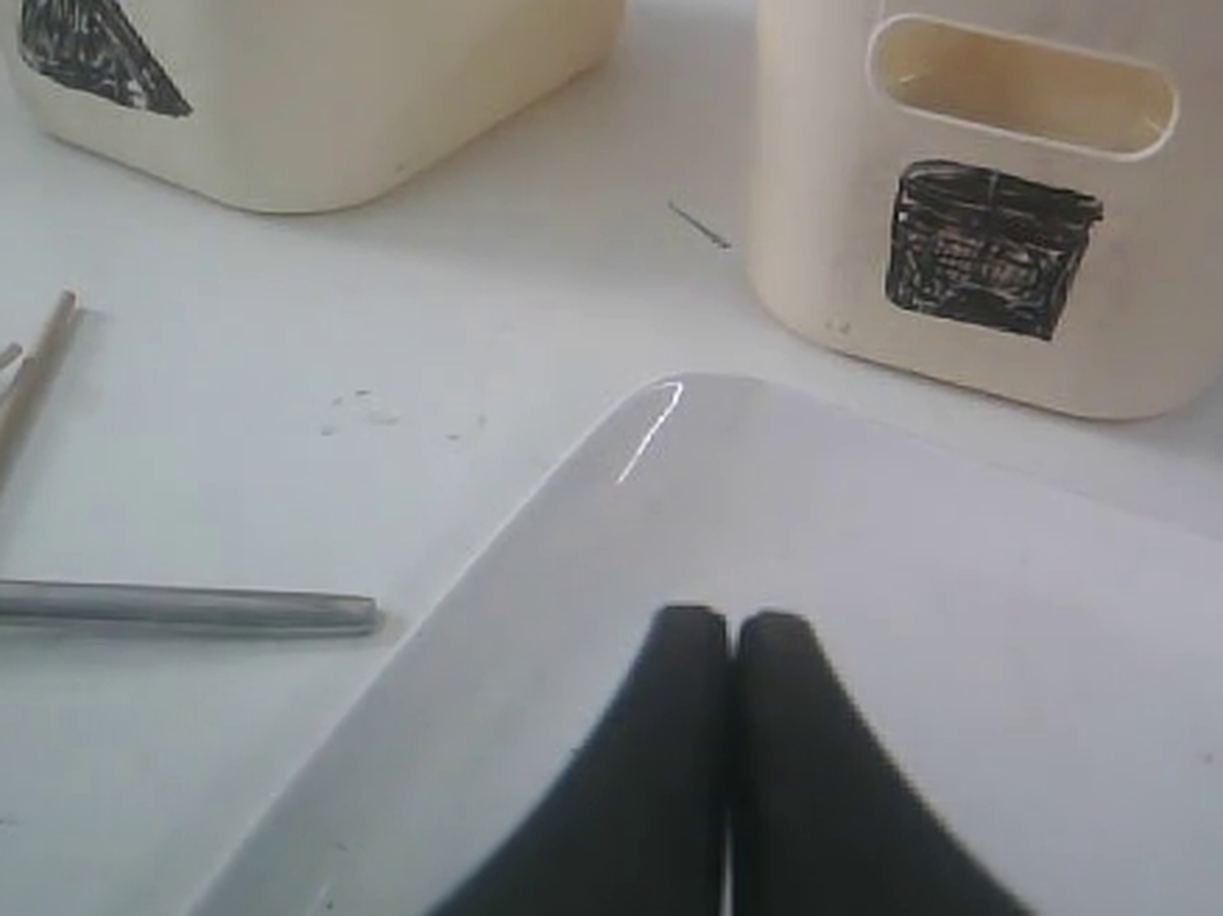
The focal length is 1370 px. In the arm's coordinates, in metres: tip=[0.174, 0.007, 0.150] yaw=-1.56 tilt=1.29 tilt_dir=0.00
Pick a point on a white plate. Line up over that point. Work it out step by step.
White plate: pixel (1126, 699)
Where the gripper would land: below the image
Error right in the image ≈ 0.108 m
Error up in the image ≈ 0.137 m
Image right, in the arm's axes = (cos(yaw), sin(yaw)) = (cos(-1.56), sin(-1.56)) = (0.011, -1.000)
Image up, in the arm's axes = (-sin(yaw), cos(yaw)) = (1.000, 0.011)
Move = error right × image right + error up × image up = 0.108 × (0.011, -1.000) + 0.137 × (1.000, 0.011) = (0.138, -0.106) m
Target = tip + move = (0.174, 0.007) + (0.138, -0.106) = (0.312, -0.099) m
Length of the move = √(0.138² + (-0.106)²) = 0.174 m
Lined up before the move (within 0.02 m)? 0.174 ≥ 0.02, so no
